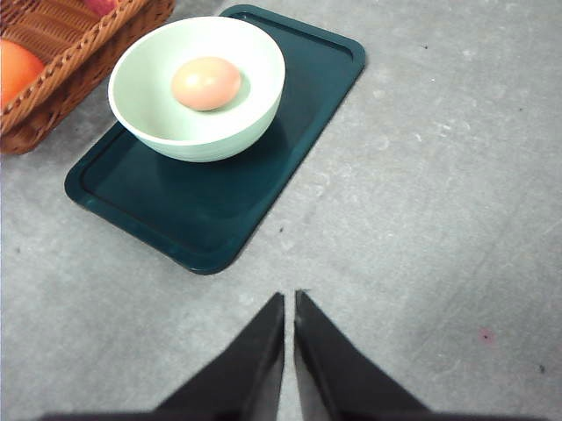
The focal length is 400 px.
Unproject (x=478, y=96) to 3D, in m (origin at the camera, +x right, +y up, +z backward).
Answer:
(0.172, 0.103, -0.362)

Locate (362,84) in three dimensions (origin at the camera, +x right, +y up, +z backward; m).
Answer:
(0.069, 0.118, -0.374)

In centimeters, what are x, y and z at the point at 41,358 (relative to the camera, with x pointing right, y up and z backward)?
(-16.8, -10.1, -27.1)

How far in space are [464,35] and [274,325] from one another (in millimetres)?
402

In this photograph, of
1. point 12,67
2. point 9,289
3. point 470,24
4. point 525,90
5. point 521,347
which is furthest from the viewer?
point 470,24

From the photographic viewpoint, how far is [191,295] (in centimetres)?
28.7

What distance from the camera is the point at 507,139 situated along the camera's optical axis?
0.338 metres

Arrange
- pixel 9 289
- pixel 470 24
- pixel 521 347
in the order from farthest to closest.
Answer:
1. pixel 470 24
2. pixel 9 289
3. pixel 521 347

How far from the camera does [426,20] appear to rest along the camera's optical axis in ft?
1.347

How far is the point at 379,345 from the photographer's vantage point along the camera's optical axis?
267 millimetres

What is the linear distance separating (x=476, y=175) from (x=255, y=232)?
18.4 cm

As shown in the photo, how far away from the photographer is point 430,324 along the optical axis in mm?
272

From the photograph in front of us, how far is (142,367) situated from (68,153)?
20.0 centimetres

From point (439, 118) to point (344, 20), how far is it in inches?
6.04

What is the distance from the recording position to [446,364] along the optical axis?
260mm

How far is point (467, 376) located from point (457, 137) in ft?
0.631

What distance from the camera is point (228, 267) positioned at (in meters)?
0.296

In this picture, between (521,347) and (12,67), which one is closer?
(521,347)

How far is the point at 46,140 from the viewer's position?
35.9 centimetres

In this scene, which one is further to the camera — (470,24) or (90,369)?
(470,24)

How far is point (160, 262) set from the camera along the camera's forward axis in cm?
30.0

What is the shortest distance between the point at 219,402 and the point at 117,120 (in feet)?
1.154

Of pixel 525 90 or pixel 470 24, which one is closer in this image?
pixel 525 90
